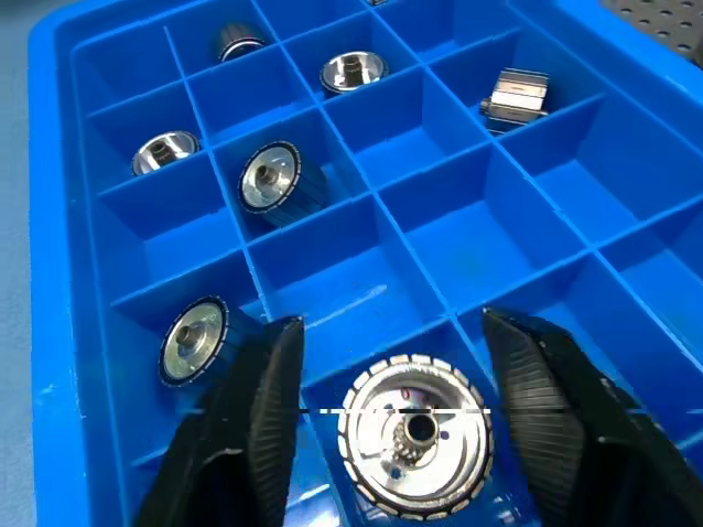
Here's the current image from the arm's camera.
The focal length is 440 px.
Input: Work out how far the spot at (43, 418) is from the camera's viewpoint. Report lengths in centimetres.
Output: 11.7 cm
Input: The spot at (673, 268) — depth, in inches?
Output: 6.6 in
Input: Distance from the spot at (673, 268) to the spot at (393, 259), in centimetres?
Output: 11.0 cm
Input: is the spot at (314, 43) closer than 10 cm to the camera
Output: no
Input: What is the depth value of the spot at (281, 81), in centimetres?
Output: 24.0 cm
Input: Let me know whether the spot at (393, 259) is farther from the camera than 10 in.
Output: no
